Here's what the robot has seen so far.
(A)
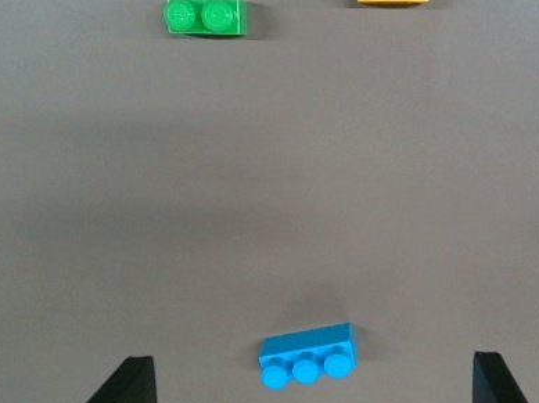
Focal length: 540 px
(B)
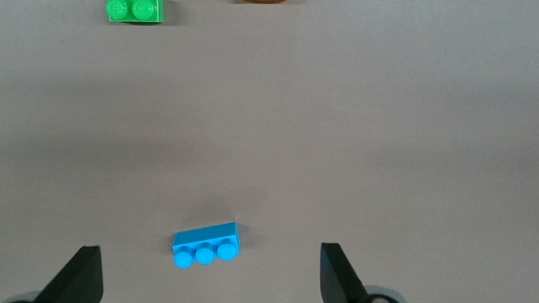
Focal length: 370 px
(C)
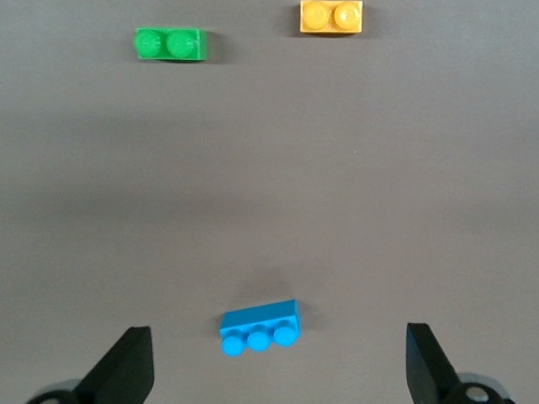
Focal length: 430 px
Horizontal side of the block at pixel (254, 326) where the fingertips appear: right
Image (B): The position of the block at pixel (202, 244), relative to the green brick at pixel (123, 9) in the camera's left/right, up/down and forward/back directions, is 8.8 centimetres right, 32.1 centimetres down and 8.9 centimetres forward.
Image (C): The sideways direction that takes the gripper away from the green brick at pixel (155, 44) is right.
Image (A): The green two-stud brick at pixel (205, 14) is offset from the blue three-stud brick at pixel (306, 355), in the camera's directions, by 7.9 centimetres left, 32.1 centimetres up and 8.5 centimetres back.
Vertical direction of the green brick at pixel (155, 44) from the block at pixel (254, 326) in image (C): up
